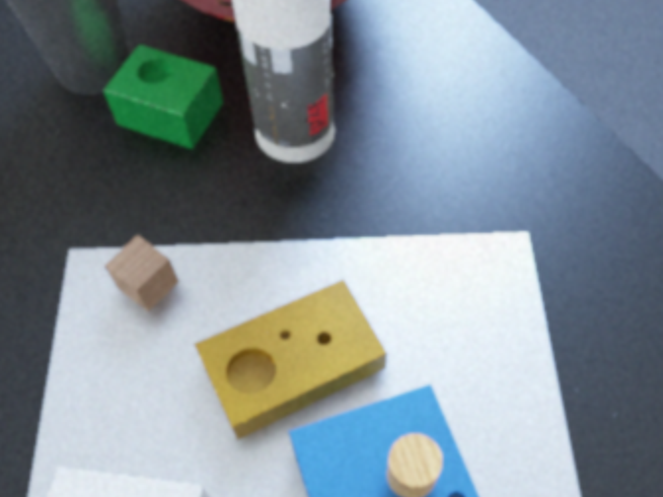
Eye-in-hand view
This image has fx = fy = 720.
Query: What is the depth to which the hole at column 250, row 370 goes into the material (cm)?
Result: 0.8
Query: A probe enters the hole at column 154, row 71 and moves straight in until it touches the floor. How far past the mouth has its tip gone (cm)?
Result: 1.1
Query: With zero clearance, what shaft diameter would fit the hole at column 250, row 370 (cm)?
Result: 2.9
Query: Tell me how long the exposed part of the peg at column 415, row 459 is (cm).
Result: 2.6
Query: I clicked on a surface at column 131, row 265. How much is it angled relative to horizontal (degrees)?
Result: 0
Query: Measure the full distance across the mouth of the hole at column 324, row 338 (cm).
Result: 0.9
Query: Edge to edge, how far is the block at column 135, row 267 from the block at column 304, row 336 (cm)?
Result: 4.8
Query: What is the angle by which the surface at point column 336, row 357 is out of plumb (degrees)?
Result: 90
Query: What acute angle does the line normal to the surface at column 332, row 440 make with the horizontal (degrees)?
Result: 90
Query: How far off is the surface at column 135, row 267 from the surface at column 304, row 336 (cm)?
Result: 11.2
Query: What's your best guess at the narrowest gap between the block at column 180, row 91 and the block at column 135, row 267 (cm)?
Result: 9.7
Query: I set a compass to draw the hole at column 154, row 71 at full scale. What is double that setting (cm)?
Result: 2.4
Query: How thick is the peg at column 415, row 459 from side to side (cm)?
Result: 2.6
